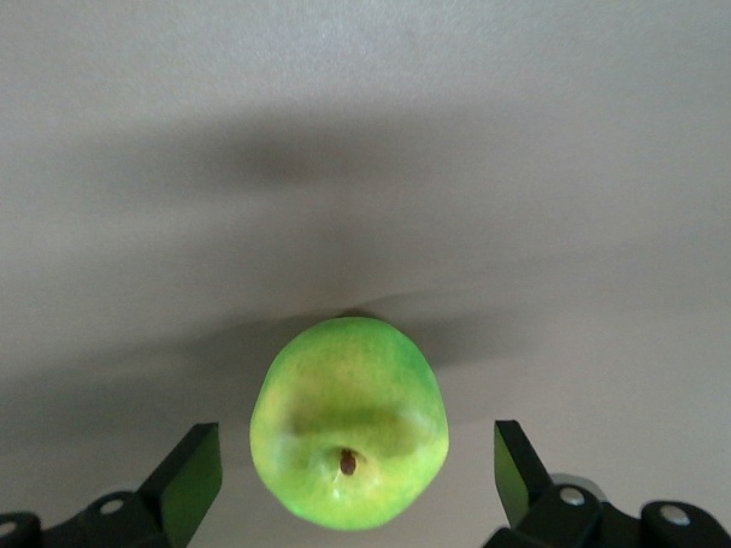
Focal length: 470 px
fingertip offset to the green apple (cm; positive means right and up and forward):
(-0.3, -0.6, 0.6)
